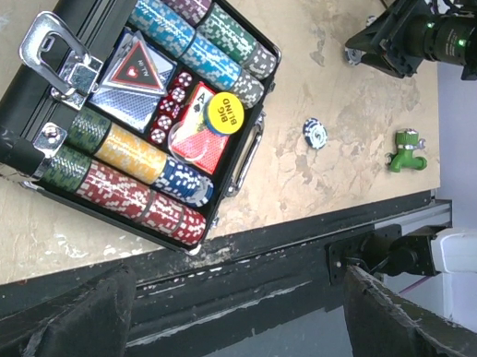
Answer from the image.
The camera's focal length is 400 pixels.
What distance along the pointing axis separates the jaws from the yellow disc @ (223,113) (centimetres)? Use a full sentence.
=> Only counting the approach direction, the yellow disc @ (223,113) is forward of the fingertip plane by 32.3 centimetres.
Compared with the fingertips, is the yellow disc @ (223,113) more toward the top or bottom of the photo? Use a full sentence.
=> The yellow disc @ (223,113) is nearer the top of the photo than the fingertips.
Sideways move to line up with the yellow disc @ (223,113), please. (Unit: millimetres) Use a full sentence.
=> I need to move sideways to line up with the yellow disc @ (223,113), and the move is 36 millimetres to the left.
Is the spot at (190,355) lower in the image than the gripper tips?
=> Yes.
